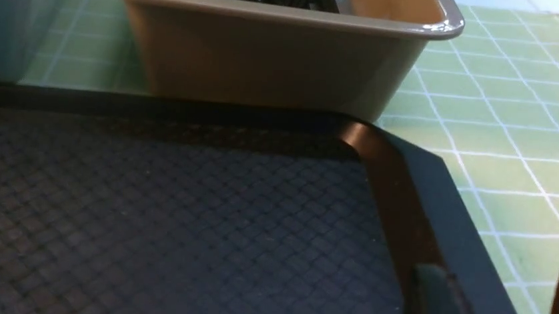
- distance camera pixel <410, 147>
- 0.372 metres
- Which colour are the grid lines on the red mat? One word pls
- White, though the mat is green.
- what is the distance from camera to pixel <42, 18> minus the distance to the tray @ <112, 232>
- 0.116 metres
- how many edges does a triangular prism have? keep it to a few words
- Nine edges
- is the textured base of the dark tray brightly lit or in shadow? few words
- Mostly in shadow
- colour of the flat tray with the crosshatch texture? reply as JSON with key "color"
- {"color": "black"}
